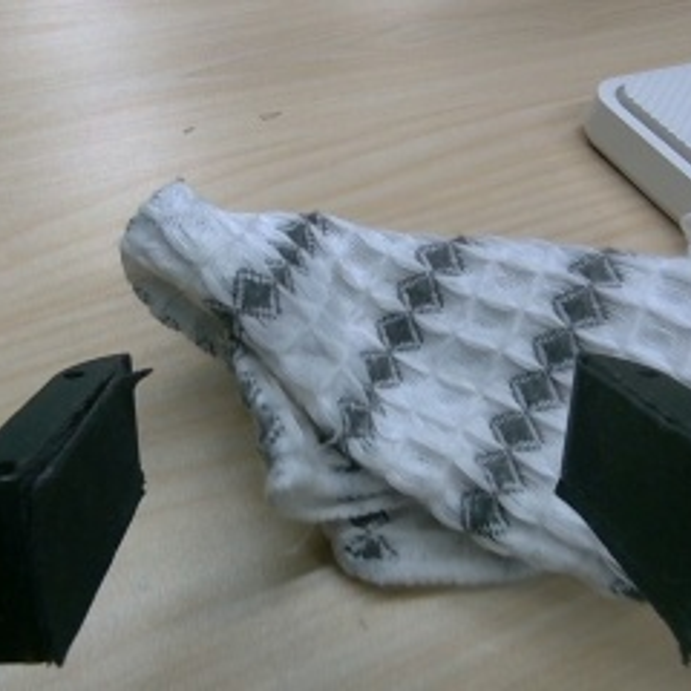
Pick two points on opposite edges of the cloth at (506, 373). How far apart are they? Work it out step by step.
Physical size ≈ 8.0 cm
Edges: (478, 582), (525, 243)
Size in pixels = √((525 − 478)² + (582 − 243)²) = 342 px
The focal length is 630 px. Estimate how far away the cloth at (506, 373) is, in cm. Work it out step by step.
Depth = focal length × physical size ÷ size in pixels = 630 × 8.0 ÷ 342 = 14.7 cm
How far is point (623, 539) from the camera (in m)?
0.084
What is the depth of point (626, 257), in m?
0.142
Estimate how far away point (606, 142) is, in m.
0.235
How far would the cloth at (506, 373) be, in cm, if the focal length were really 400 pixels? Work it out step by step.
Depth = focal length × physical size ÷ size in pixels = 400 × 8.0 ÷ 342 = 9.4 cm
